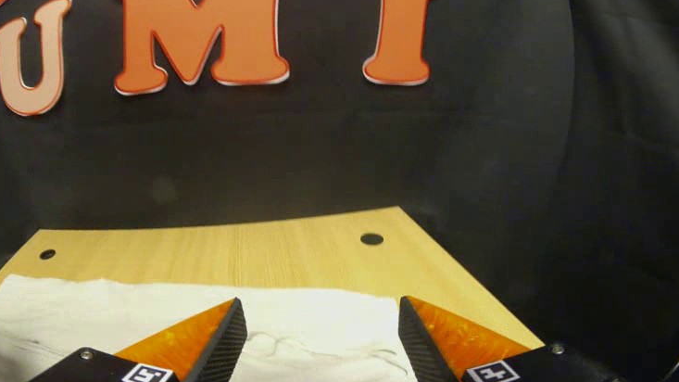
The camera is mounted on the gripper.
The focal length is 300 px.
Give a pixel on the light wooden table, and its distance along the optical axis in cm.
x=242, y=251, 61 cm
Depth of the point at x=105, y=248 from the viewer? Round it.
54 cm
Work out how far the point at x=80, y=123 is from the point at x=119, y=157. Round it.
13 cm
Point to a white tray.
No white tray in view, so I can't say.
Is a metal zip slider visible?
no
